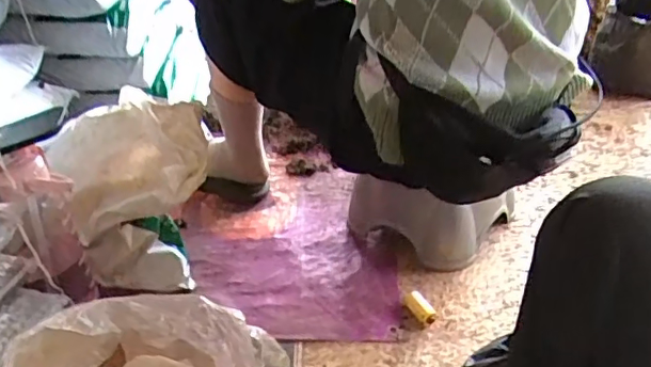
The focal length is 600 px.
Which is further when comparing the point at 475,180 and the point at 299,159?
the point at 299,159

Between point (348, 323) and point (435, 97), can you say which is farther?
point (348, 323)

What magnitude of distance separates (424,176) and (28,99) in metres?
0.676

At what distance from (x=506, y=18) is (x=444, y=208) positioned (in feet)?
0.970

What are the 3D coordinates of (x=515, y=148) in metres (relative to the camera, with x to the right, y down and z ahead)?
(0.233, -0.042, 0.732)

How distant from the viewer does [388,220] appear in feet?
3.043

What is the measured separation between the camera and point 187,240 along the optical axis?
3.374 feet

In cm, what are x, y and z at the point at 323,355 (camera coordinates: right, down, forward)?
(-0.2, 23.7, 82.6)

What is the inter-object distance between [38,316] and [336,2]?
57.6 centimetres

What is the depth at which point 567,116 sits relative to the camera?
2.456 ft

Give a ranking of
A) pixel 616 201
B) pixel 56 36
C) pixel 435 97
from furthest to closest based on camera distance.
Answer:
1. pixel 56 36
2. pixel 435 97
3. pixel 616 201

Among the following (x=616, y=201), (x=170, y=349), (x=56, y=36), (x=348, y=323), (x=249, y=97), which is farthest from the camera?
(x=56, y=36)

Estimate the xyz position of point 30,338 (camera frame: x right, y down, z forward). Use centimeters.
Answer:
(-24.9, 13.1, 50.7)

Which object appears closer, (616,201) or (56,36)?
(616,201)

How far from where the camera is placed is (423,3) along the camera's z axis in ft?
2.203

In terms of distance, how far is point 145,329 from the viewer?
22.86 inches

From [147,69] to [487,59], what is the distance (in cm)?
87.1

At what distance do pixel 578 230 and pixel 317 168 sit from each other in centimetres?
74.8

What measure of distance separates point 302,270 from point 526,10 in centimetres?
49.7

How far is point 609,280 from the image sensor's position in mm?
432

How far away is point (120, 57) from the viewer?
111.8cm

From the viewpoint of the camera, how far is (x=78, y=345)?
552mm

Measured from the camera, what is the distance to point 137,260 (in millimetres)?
911
